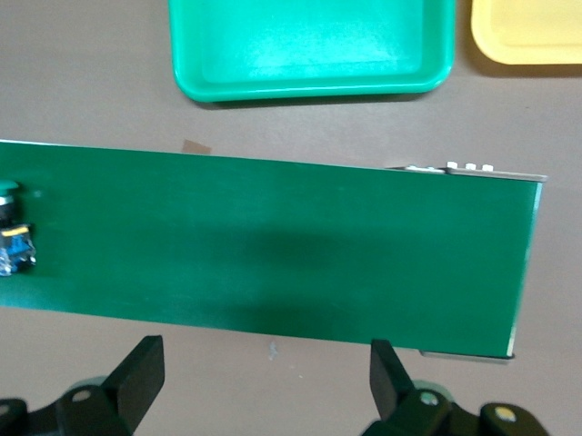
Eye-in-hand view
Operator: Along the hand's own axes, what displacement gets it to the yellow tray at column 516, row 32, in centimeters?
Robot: right: 21.7, up: 21.2, forward: 17.9
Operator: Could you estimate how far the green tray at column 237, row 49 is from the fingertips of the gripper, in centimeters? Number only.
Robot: 28.7
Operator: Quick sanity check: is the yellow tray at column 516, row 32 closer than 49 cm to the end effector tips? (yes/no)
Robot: Yes
